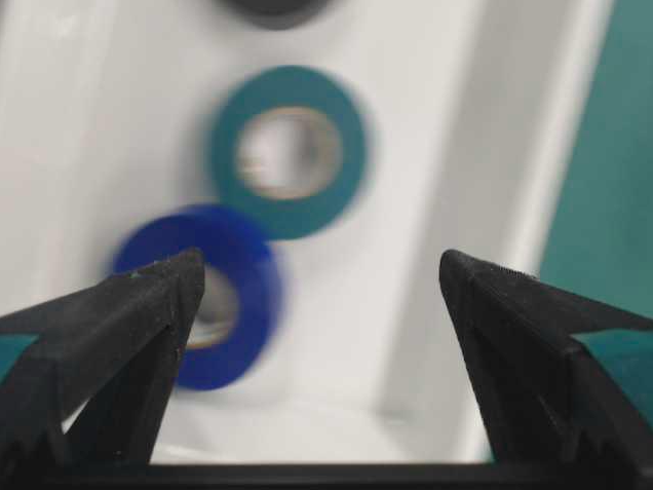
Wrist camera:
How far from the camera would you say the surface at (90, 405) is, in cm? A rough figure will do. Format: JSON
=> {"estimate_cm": 13}
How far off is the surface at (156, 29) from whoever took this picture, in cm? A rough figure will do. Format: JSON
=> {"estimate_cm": 29}
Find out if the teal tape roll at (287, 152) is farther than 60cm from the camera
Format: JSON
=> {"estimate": false}
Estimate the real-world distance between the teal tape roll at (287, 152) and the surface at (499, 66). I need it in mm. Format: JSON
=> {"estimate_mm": 98}
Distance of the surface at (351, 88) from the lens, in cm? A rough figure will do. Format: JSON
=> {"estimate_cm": 28}
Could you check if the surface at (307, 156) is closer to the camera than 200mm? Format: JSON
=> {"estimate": false}
